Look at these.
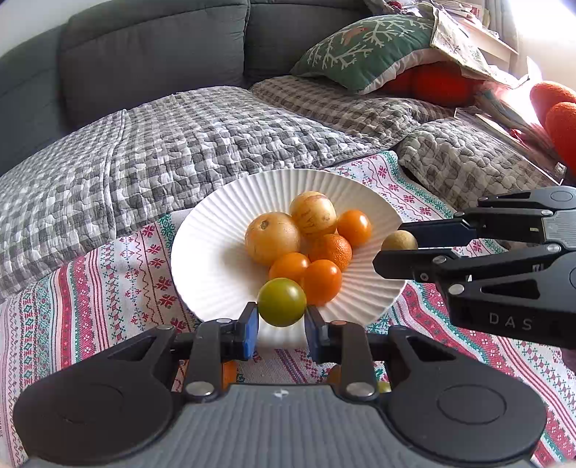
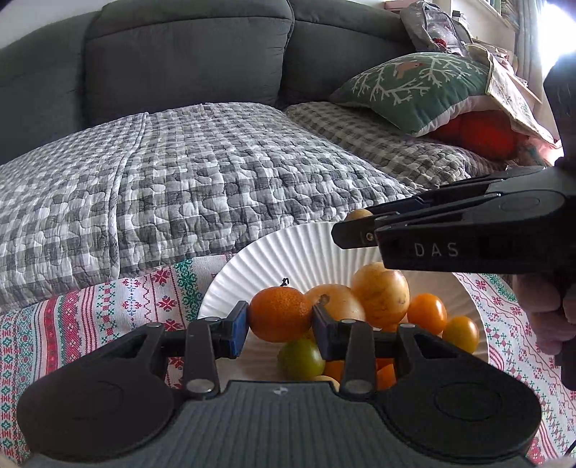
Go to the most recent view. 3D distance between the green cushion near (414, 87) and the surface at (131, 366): 0.534 m
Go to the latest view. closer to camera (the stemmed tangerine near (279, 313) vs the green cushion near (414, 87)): the stemmed tangerine
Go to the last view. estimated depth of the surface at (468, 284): 0.241 m
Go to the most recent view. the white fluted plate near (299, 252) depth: 0.230 m
